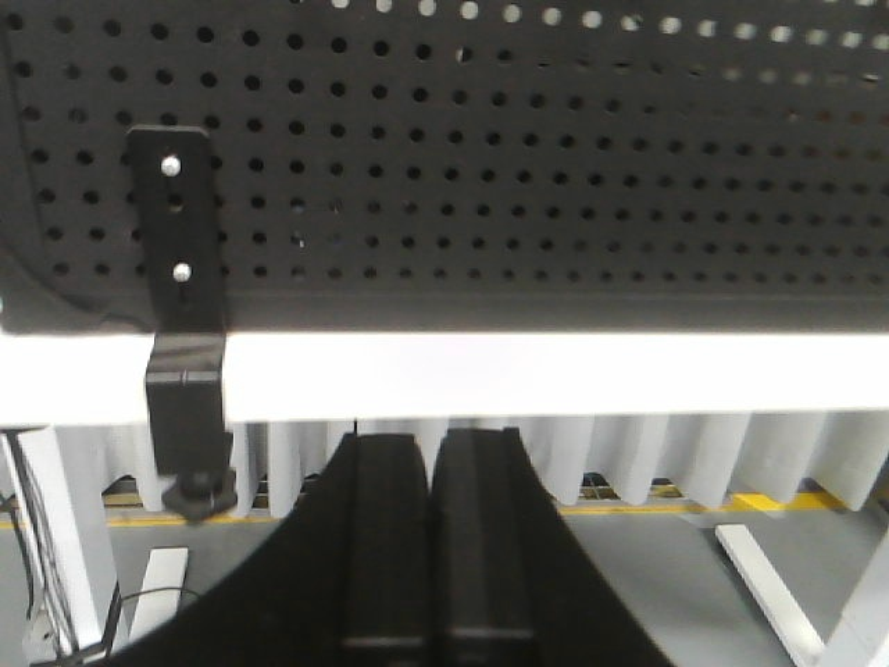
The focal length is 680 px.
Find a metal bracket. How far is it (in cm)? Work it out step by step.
Location: (168, 156)
Edges: (158, 324), (224, 319)
Size in the image = sqrt((224 - 158)^2 + (324 - 319)^2) = 66 px
Actual size ≈ 2.8 cm
Distance = focal length * actual size / size in the image = 680 * 2.8 / 66 = 28.8 cm
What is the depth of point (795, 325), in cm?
35.7
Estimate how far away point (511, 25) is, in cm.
26.6
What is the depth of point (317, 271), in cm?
30.3
